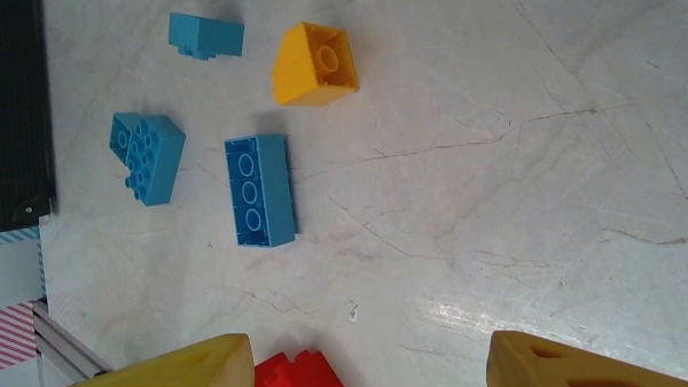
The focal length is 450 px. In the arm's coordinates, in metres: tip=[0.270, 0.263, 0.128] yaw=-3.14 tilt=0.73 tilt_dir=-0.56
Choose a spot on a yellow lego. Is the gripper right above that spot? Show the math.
Yellow lego: at (314, 71)
Going straight down, the gripper lands at: (539, 249)
Gap right in the image ~ -0.094 m
Gap up in the image ~ 0.078 m
Image right, in the arm's axes = (cos(yaw), sin(yaw)) = (cos(-3.14), sin(-3.14)) = (-1.000, -0.002)
Image up, in the arm's axes = (-sin(yaw), cos(yaw)) = (0.002, -1.000)
Move = gap right * image right + gap up * image up = -0.094 * (-1.000, -0.002) + 0.078 * (0.002, -1.000) = (0.094, -0.078) m
New position = tip + move = (0.270, 0.263) + (0.094, -0.078) = (0.364, 0.185) m
Distance to move = sqrt(0.094**2 + (-0.078)**2) = 0.122 m
Lined up (within 0.02 m)? 0.122 >= 0.02, so no
